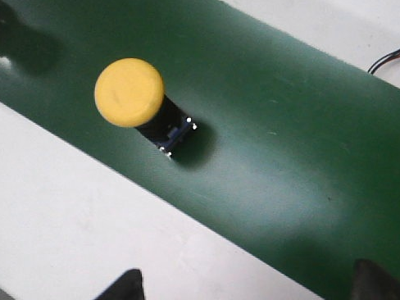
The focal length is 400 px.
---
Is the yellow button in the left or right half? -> left
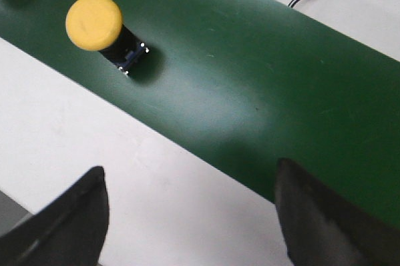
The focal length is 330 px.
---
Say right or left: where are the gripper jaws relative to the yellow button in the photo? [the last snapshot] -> right
